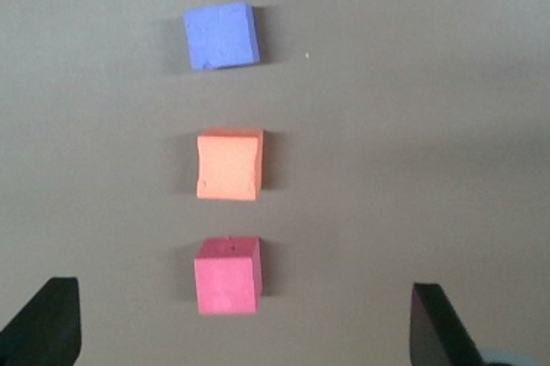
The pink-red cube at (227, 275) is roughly 6.8cm across.
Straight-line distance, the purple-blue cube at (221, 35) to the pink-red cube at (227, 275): 24.0cm.
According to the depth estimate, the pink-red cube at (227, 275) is 56.8cm from the camera.
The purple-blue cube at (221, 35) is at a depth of 54.1cm.
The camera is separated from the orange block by 56.4cm.
